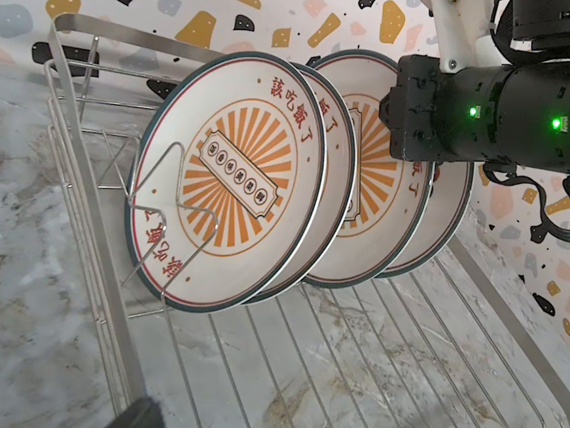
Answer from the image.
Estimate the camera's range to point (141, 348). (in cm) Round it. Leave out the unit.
33
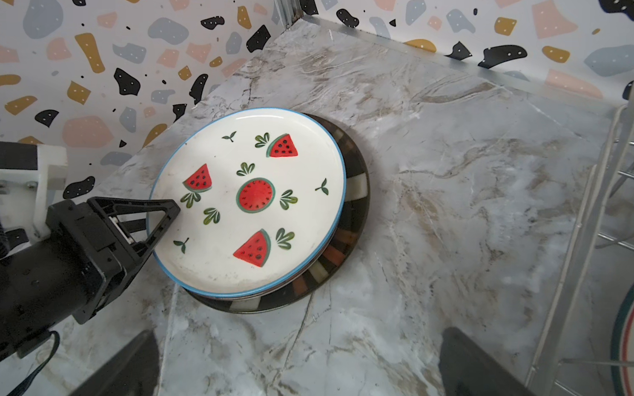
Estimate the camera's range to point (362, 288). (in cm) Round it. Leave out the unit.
26
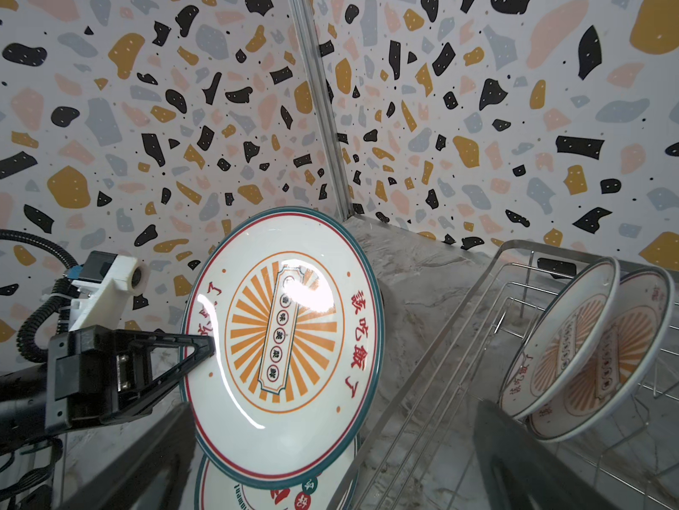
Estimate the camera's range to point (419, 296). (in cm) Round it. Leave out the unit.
52
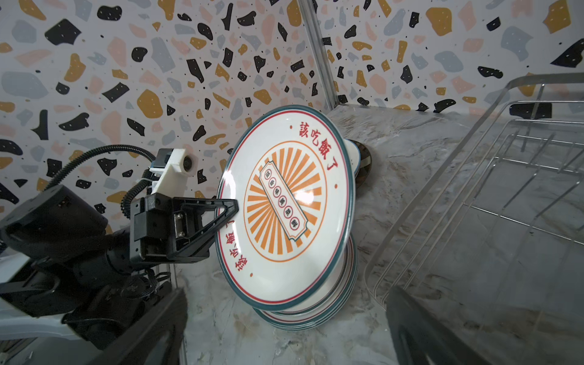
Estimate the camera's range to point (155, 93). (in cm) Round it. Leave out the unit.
54
